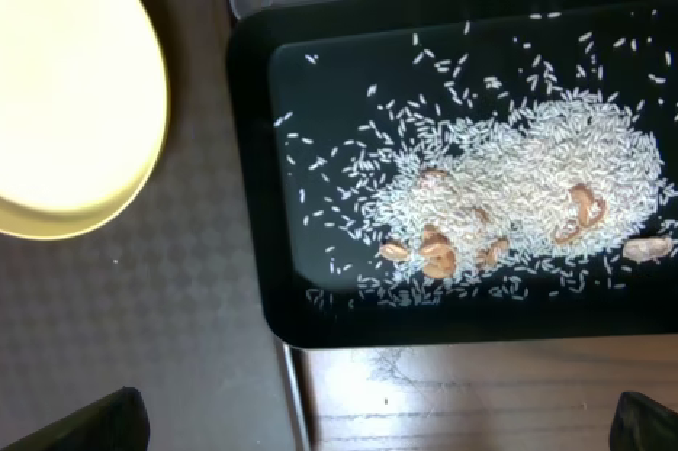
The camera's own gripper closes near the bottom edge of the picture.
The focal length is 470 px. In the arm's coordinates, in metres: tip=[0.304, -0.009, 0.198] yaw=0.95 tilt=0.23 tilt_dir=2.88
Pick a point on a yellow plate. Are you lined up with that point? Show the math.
Yellow plate: at (39, 74)
Spot straight below the gripper: (401, 244)
Gap right in the picture ≈ -0.226 m
Gap up in the picture ≈ 0.104 m
Picture right, in the arm's axes = (cos(yaw), sin(yaw)) = (cos(0.95), sin(0.95)) = (0.582, 0.813)
Picture up, in the arm's axes = (-sin(yaw), cos(yaw)) = (-0.813, 0.582)
Move = gap right × picture right + gap up × picture up = -0.226 × (0.582, 0.813) + 0.104 × (-0.813, 0.582) = (-0.216, -0.123) m
Goal = tip + move = (0.304, -0.009) + (-0.216, -0.123) = (0.088, -0.132) m
Distance to move = √((-0.216)² + (-0.123)²) = 0.249 m
Lined up (within 0.02 m)? 0.249 ≥ 0.02, so no
